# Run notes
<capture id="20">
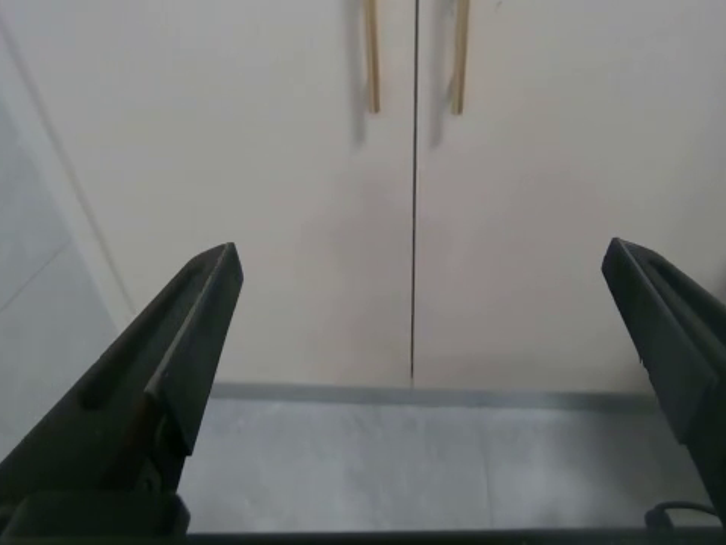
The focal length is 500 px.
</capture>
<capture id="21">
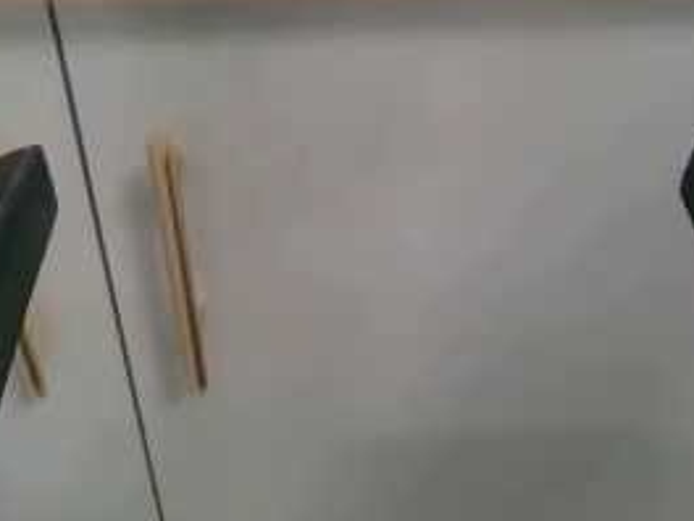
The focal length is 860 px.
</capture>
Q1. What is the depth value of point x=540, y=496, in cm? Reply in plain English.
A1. In this image, the depth of point x=540, y=496 is roughly 56.3 cm.

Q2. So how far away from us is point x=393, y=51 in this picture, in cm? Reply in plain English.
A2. Looking through the camera, point x=393, y=51 is about 33.0 cm away.

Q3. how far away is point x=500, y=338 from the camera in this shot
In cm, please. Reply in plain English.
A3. In this image, the depth of point x=500, y=338 is roughly 45.3 cm.

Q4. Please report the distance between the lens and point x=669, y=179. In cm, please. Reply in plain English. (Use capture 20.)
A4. Point x=669, y=179 lies at roughly 52.9 cm from the camera.

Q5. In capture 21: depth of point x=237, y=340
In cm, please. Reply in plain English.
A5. Point x=237, y=340 appears at a camera distance of 44.4 cm.

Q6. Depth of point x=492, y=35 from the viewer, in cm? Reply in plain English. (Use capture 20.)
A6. The distance between the lens and point x=492, y=35 is 45.9 cm.

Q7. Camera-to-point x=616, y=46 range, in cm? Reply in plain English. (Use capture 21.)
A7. The distance between the lens and point x=616, y=46 is 33.5 cm.

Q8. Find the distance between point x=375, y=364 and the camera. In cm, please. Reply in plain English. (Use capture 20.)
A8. Seen from the camera, point x=375, y=364 lies at a depth of 77.0 cm.

